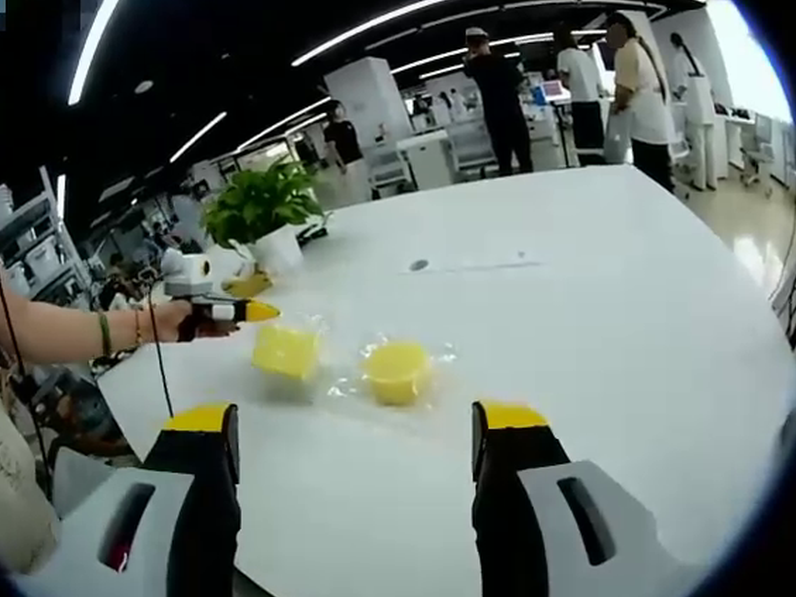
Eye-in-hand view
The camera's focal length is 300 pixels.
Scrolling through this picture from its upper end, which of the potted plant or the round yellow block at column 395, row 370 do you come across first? The potted plant
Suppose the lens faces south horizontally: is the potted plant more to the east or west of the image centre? East
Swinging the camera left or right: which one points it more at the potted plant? Left
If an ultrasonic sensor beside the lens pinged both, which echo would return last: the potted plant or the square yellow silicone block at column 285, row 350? The potted plant
